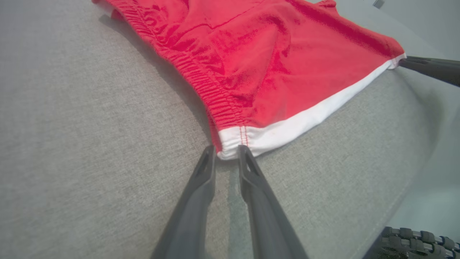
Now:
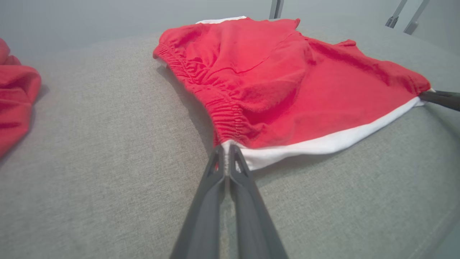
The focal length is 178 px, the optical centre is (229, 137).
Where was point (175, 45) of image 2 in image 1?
out of view
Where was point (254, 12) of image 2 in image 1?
out of view
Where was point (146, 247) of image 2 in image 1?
out of view
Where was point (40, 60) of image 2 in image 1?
out of view
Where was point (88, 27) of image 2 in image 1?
out of view
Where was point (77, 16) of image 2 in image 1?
out of view
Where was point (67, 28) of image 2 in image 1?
out of view
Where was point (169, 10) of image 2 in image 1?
out of view
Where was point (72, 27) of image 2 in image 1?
out of view
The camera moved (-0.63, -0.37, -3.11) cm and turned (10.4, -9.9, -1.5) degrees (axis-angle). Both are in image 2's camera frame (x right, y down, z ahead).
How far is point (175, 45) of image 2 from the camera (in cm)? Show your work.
In image 1: out of view, so can't triangulate
Depth ≈ 20.6 cm
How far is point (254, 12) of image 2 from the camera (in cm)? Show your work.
In image 1: out of view, so can't triangulate
Depth ≈ 68.7 cm
